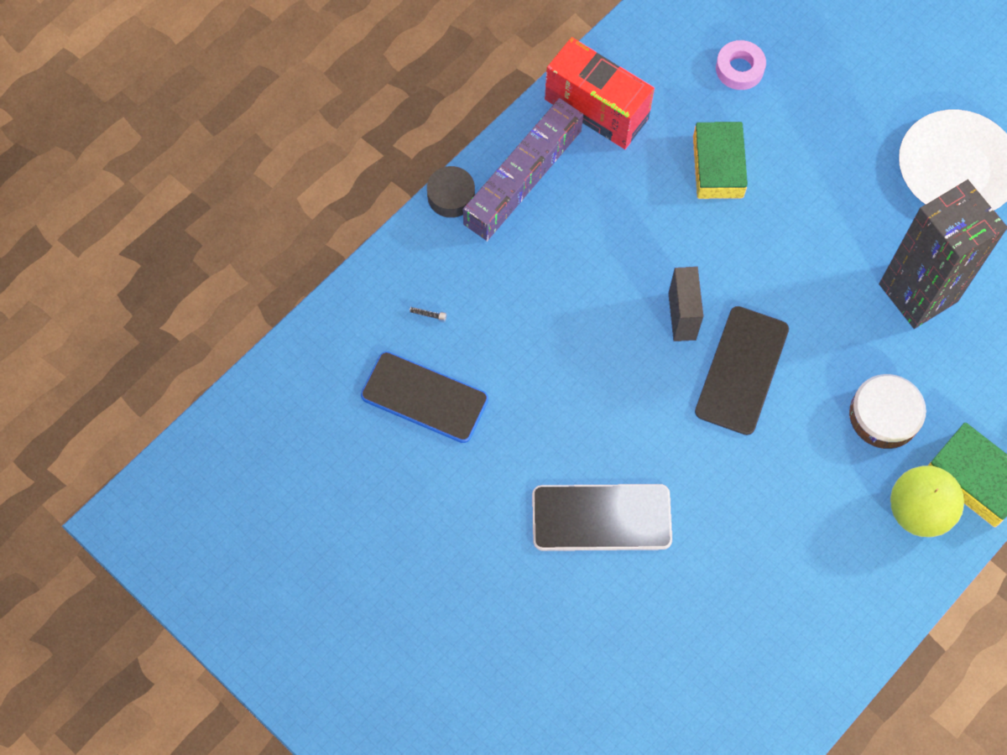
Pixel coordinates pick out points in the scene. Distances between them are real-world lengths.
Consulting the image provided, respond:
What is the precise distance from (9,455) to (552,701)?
115.2 cm

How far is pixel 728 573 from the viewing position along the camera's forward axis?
6.234 ft

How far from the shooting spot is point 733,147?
6.756 feet

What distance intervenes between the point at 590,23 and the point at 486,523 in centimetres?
126.9

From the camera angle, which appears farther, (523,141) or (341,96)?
(341,96)

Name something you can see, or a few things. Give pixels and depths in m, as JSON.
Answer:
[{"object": "box", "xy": [599, 92], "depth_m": 2.035}, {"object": "sponge", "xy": [977, 472], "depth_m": 1.907}]

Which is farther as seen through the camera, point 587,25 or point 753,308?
point 587,25

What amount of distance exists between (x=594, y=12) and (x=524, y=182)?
0.97m

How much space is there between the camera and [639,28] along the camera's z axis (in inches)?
85.07

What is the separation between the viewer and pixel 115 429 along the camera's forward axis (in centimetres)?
261.9

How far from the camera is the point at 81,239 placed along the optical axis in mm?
2738

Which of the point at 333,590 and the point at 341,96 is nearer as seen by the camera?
the point at 333,590

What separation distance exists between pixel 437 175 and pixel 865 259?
21.34 inches

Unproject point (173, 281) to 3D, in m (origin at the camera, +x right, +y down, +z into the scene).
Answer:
(-0.544, -0.158, 2.712)

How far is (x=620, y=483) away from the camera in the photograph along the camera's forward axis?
1.94m

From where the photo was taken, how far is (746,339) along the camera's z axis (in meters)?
2.00

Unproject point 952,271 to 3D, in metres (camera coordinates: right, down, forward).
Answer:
(0.507, -0.120, 1.858)

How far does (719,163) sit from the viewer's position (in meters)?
2.05
